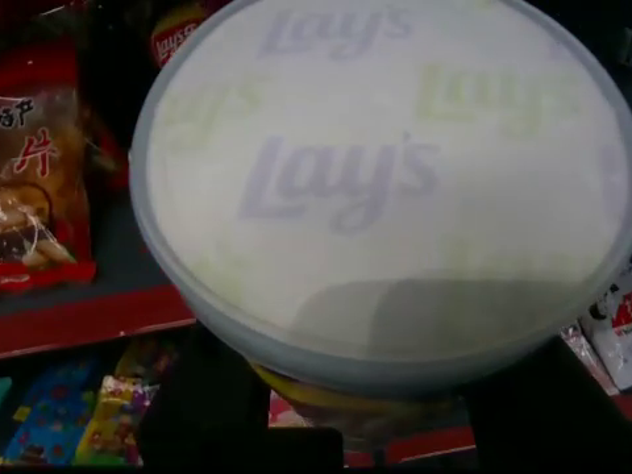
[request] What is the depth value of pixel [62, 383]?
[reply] 0.803 m
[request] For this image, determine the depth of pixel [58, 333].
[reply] 0.390 m
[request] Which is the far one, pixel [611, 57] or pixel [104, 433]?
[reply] pixel [104, 433]
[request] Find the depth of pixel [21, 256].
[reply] 0.398 m
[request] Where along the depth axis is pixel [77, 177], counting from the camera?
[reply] 0.437 m
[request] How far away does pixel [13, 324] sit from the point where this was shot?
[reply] 0.392 m
